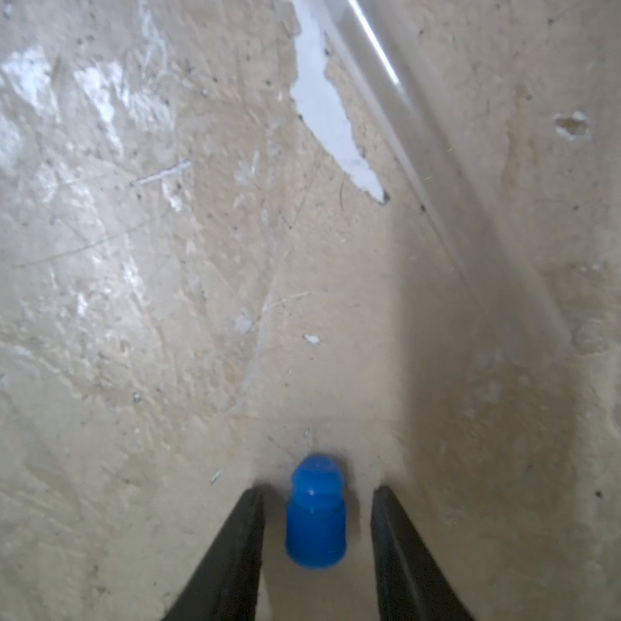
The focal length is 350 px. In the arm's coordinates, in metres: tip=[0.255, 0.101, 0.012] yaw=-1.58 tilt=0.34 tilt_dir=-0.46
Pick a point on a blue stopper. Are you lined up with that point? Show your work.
Blue stopper: at (317, 509)
Spot straight below the gripper: (319, 507)
Error right in the picture ≈ -0.002 m
Error up in the picture ≈ 0.006 m
Picture right, in the arm's axes = (cos(yaw), sin(yaw)) = (cos(-1.58), sin(-1.58)) = (-0.009, -1.000)
Picture up, in the arm's axes = (-sin(yaw), cos(yaw)) = (1.000, -0.009)
Move = error right × picture right + error up × picture up = -0.002 × (-0.009, -1.000) + 0.006 × (1.000, -0.009) = (0.006, 0.002) m
Target = tip + move = (0.255, 0.101) + (0.006, 0.002) = (0.261, 0.103) m
Distance to move = √(0.006² + 0.002²) = 0.006 m
Lined up (within 0.02 m)? 0.006 < 0.02, so yes
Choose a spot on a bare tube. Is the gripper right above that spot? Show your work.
Bare tube: at (369, 33)
Spot straight below the gripper: (319, 507)
Error right in the picture ≈ 0.011 m
Error up in the picture ≈ 0.111 m
Picture right, in the arm's axes = (cos(yaw), sin(yaw)) = (cos(-1.58), sin(-1.58)) = (-0.009, -1.000)
Picture up, in the arm's axes = (-sin(yaw), cos(yaw)) = (1.000, -0.009)
Move = error right × picture right + error up × picture up = 0.011 × (-0.009, -1.000) + 0.111 × (1.000, -0.009) = (0.111, -0.012) m
Target = tip + move = (0.255, 0.101) + (0.111, -0.012) = (0.366, 0.089) m
Distance to move = √(0.111² + (-0.012)²) = 0.112 m
Lined up (within 0.02 m)? 0.112 ≥ 0.02, so no
